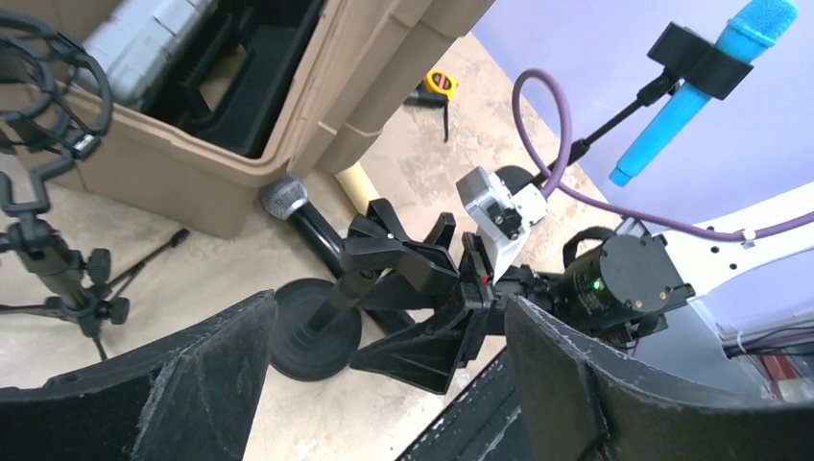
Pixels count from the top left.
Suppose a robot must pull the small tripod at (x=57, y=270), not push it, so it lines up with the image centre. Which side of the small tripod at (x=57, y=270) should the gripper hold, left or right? Right.
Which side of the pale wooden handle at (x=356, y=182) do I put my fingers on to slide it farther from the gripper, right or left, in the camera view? Right.
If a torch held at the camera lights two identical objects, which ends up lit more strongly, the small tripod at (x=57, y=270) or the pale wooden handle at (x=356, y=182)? The small tripod.
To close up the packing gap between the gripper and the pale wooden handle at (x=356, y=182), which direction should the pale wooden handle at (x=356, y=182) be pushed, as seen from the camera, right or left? Right.
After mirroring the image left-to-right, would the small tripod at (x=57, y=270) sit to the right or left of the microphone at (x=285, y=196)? Right.
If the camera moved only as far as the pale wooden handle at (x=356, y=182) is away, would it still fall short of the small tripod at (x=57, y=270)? No.
